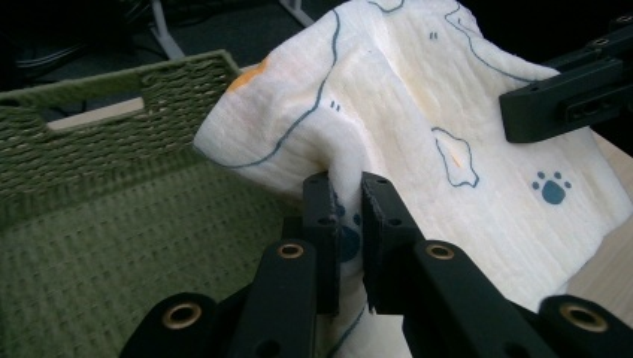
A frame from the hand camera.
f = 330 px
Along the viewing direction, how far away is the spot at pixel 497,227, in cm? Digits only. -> 11.4
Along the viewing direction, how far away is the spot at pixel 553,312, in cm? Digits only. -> 5.4
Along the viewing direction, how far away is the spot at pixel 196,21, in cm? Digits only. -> 174.4
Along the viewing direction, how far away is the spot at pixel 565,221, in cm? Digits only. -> 12.8
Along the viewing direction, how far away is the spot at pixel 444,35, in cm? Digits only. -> 13.8
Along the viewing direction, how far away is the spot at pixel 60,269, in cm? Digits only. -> 28.7
